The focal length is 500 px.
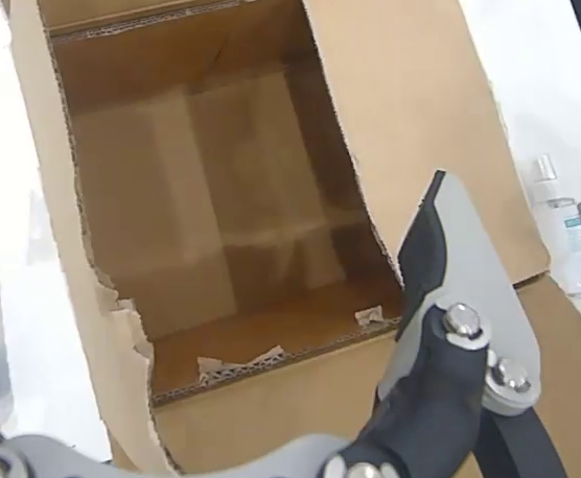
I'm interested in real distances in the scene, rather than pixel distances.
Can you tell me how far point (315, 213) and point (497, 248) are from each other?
17.7cm

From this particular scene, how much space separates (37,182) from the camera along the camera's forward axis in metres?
0.418

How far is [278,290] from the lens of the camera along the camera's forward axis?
0.487 metres

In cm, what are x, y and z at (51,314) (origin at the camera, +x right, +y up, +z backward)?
(-20.7, -7.0, -42.2)

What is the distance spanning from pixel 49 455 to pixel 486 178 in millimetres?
347

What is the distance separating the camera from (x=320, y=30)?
32.7 cm

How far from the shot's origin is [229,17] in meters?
0.343

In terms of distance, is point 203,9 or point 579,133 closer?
point 203,9

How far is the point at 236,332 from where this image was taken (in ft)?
1.343

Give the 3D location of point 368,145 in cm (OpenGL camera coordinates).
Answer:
(5.0, 6.0, -33.4)

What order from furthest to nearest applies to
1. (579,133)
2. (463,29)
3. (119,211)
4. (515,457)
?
(579,133) > (119,211) > (463,29) > (515,457)

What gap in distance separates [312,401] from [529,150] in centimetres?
39.8

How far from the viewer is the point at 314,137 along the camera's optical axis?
0.500 m

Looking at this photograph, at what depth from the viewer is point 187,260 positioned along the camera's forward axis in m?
0.460

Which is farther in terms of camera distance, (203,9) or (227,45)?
(227,45)

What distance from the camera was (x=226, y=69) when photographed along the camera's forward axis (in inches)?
17.68

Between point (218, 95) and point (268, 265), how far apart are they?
169mm

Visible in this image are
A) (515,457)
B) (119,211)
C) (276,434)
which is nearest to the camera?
(515,457)

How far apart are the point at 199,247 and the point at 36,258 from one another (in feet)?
0.485

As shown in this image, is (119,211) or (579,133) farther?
(579,133)

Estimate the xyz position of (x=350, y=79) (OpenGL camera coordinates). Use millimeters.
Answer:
(41, 104, -332)

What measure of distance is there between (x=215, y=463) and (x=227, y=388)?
44 mm

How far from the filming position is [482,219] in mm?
362
